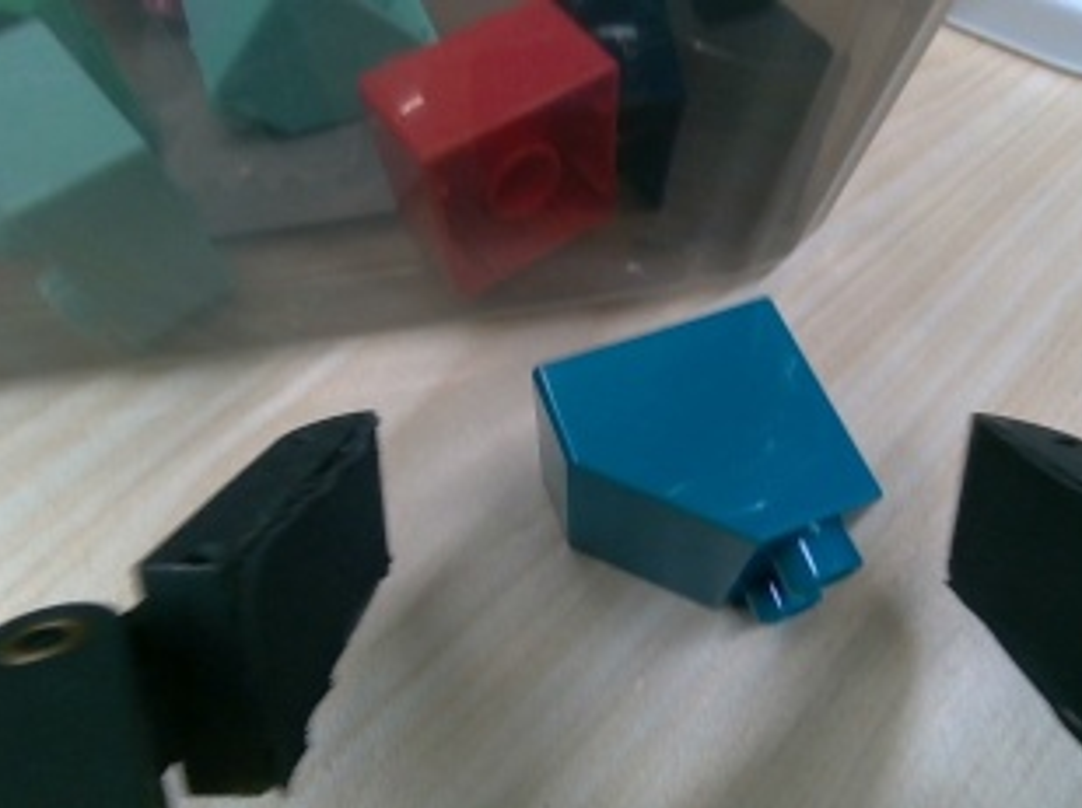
### When pixel columns are numbered from the left, which object has the smaller column index, the pale green block near (61, 194) or the red block near (498, 148)?
the pale green block

### To slide the red block near (498, 148) toward the teal block near (702, 449), which way do I push it, right or left, from the camera's view?
right

### If the items were listed from top to bottom as they appear in the image, would the teal block near (702, 449) come after the pale green block near (61, 194)?
yes

### Which side of the pale green block near (61, 194) is the midpoint between the teal block near (702, 449) and the pale green block near (61, 194), left or right?
right

